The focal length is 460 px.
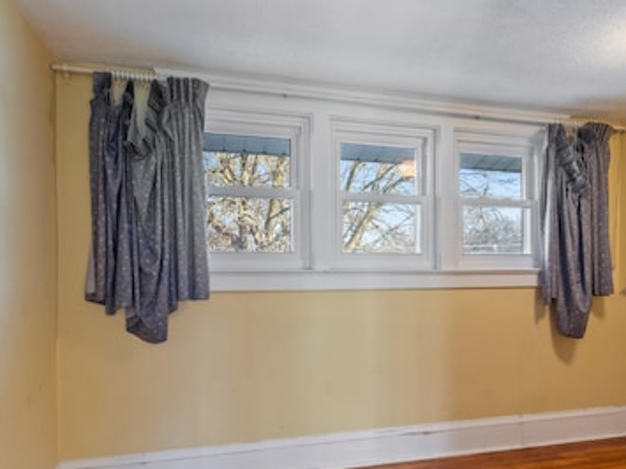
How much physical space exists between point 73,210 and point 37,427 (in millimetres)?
989

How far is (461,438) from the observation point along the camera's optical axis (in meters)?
2.64

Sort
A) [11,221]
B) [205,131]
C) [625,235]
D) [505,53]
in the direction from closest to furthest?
[11,221] → [505,53] → [205,131] → [625,235]

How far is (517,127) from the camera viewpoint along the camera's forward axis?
287 cm

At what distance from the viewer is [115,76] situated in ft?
7.55

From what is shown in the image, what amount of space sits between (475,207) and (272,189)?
129 cm

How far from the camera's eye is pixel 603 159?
282 cm

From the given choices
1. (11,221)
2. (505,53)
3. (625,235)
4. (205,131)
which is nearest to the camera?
(11,221)

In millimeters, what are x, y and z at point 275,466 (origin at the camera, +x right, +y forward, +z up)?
(-194, 2411, -1260)

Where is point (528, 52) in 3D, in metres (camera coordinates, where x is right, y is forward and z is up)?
(0.98, 2.07, 0.82)

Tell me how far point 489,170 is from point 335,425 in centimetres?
185

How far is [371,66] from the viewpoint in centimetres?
228

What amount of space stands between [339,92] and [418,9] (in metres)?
0.83

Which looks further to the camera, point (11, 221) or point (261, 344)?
point (261, 344)

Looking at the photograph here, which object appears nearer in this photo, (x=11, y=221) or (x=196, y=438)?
(x=11, y=221)

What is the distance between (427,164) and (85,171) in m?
1.85

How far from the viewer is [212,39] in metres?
2.05

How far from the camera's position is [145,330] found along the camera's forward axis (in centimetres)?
226

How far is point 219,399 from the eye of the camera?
2383mm

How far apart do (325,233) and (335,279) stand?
264 millimetres

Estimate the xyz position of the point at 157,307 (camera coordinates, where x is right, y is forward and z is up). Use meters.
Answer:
(-0.73, 2.20, -0.36)

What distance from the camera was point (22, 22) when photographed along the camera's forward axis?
189 centimetres
